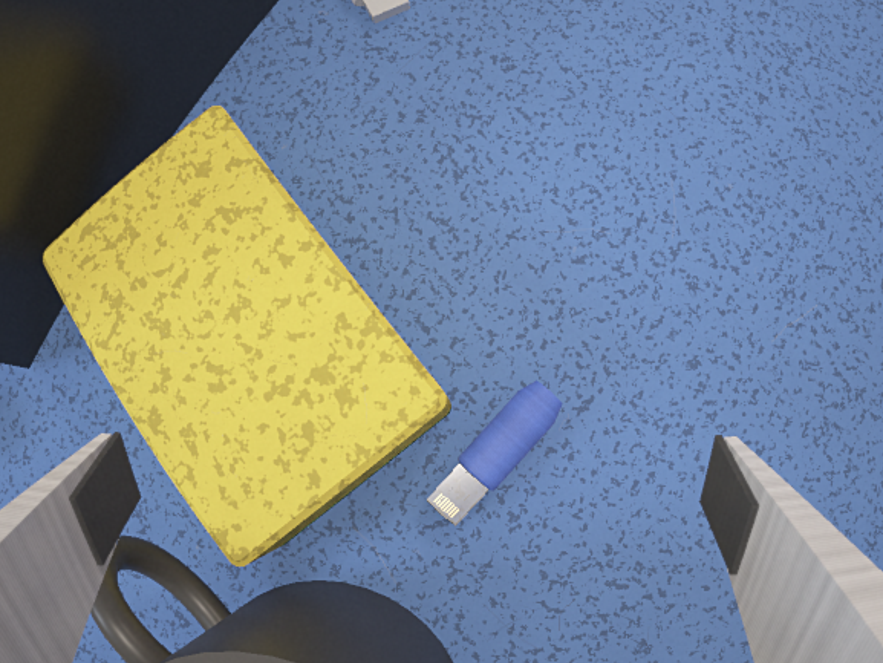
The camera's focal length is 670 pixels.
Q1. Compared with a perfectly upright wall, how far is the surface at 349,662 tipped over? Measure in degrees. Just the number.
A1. 0

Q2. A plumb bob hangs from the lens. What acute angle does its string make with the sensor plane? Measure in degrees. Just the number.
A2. 81

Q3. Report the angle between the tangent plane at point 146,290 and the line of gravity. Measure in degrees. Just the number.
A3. 90

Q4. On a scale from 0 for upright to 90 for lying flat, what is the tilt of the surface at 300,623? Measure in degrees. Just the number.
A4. 0

